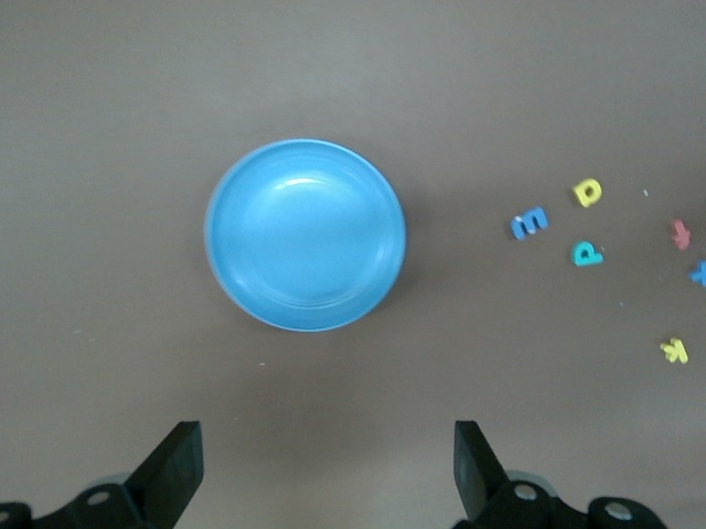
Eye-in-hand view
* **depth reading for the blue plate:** 44.7 cm.
